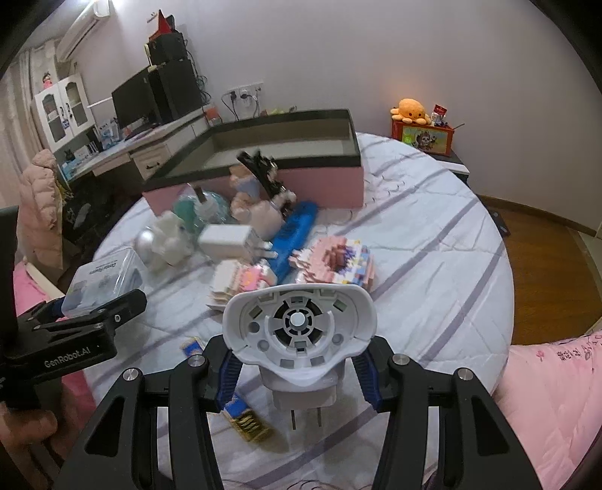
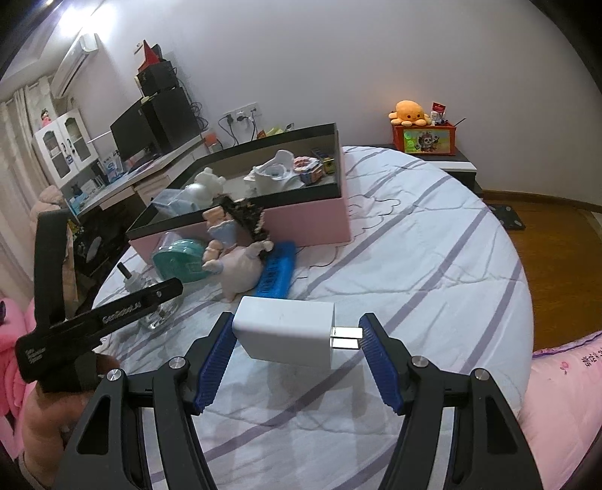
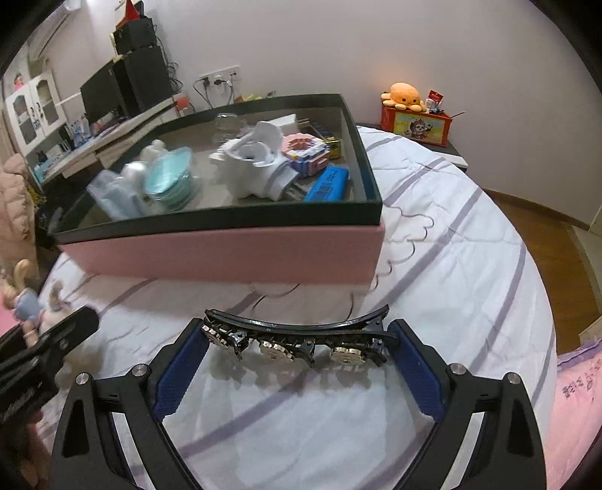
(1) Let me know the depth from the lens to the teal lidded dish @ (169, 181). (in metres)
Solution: 0.181 metres
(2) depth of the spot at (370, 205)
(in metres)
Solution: 0.095 metres
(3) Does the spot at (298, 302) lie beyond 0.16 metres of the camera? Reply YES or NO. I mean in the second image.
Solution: NO
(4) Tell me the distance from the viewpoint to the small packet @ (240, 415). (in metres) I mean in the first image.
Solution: 0.105 metres
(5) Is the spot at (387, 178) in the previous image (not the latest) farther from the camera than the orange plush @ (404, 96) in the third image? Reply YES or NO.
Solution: NO
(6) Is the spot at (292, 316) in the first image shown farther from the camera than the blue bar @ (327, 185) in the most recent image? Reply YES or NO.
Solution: NO
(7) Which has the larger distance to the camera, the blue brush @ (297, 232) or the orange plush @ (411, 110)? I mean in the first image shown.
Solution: the orange plush
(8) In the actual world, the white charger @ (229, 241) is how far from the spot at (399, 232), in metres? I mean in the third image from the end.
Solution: 0.153 metres
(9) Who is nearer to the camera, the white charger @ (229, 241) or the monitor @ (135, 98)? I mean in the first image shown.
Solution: the white charger
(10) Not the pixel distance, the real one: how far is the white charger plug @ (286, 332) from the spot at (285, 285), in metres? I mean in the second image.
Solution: 0.083 metres
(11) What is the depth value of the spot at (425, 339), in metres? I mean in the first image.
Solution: 0.132 metres
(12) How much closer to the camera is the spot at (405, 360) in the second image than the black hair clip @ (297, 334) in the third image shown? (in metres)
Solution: 0.027 metres
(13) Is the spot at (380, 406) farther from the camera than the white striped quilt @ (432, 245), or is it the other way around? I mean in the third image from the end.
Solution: the white striped quilt @ (432, 245)
